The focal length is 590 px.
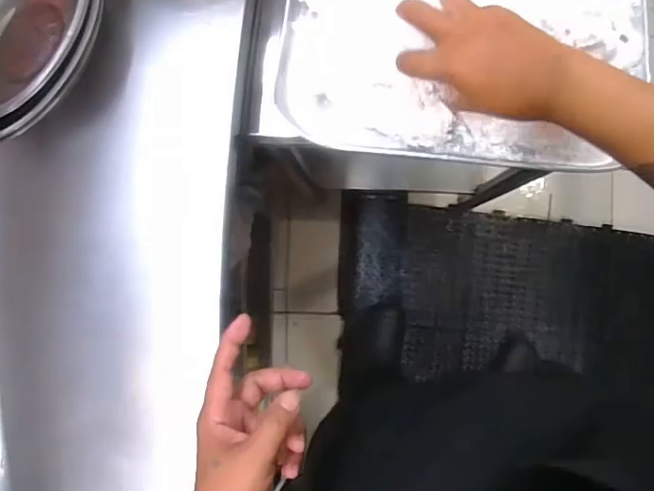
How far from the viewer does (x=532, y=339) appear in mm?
1321

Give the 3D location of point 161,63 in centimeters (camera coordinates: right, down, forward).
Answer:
(-17.7, -18.8, 57.2)

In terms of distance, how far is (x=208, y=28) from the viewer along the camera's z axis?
22.66 inches

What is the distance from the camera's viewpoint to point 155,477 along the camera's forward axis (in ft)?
1.780

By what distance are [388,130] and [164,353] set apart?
0.297 m

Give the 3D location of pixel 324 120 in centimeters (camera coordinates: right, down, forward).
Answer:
(-0.4, -11.6, 53.7)

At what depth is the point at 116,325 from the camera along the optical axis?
55.2 centimetres

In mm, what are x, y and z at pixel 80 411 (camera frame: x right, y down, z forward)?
(-261, 163, 548)

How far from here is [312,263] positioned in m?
1.397

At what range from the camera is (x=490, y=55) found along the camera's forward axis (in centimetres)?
41.3

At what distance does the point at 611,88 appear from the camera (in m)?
0.356

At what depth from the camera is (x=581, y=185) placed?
1.400 metres

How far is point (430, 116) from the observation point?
0.494 m
